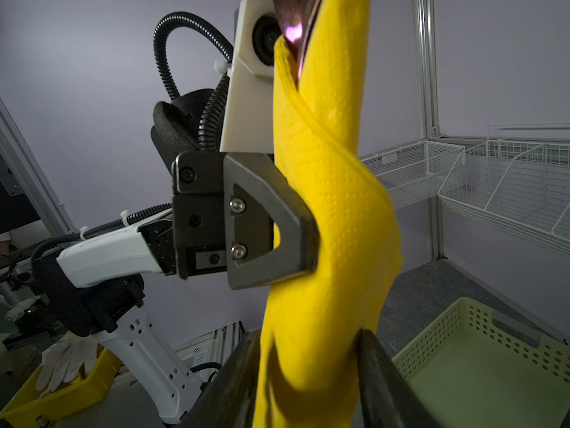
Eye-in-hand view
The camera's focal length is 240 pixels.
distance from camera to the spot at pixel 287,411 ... 8.6 cm
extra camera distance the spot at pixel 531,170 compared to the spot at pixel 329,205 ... 38.0 cm
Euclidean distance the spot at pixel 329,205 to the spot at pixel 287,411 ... 7.1 cm
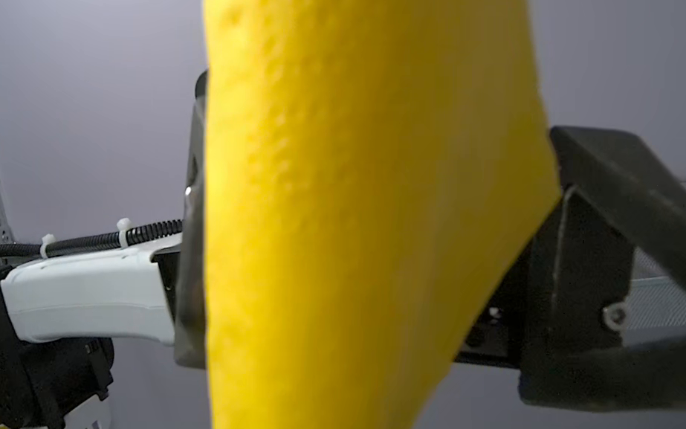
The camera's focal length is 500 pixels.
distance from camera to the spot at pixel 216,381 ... 6.7 cm
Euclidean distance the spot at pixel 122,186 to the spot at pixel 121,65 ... 15.0 cm
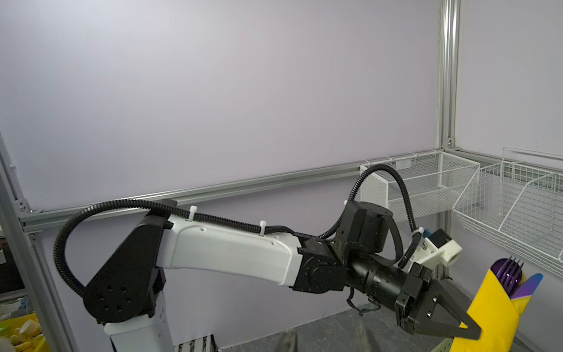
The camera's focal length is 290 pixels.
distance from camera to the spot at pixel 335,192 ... 77.6 cm
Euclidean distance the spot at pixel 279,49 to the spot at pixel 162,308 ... 53.6 cm
